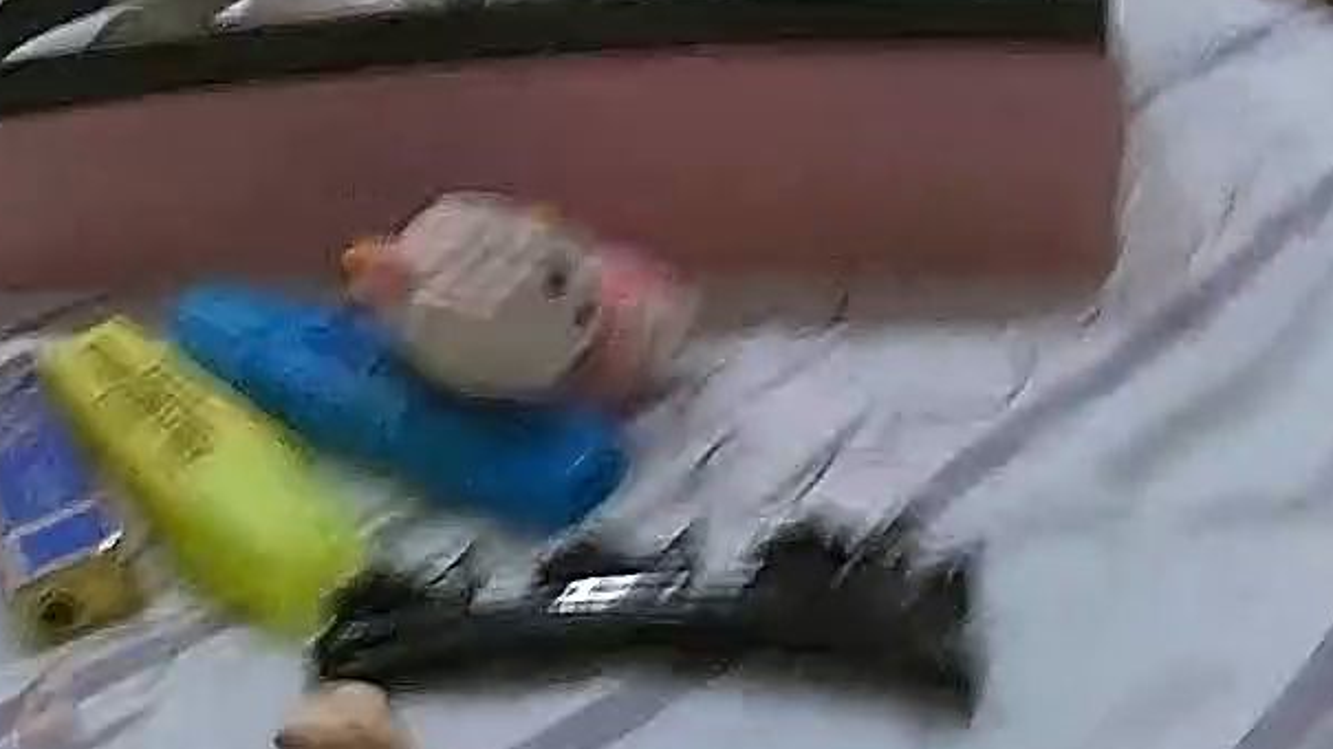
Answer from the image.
Of the two ends of the x-interval covering the black hair clip and the baby doll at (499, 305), which, right or left, is set by the baby doll? Answer: Left.
Does a tool sliding straight from the black hair clip to the baby doll move toward the image's left edge? Answer: Yes.
If a banner gradually covered the image from the bottom up, which of the baby doll or the black hair clip would be hidden first? Answer: The black hair clip.
